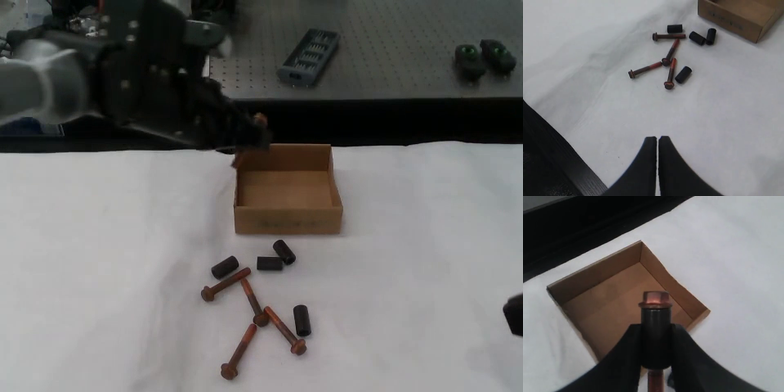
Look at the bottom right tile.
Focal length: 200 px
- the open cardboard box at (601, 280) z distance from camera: 11.8 in.
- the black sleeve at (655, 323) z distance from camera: 4.1 in.
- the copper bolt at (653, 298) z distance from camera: 4.3 in.
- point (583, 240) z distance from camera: 13.9 in.
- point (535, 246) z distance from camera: 12.8 in.
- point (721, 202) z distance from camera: 18.5 in.
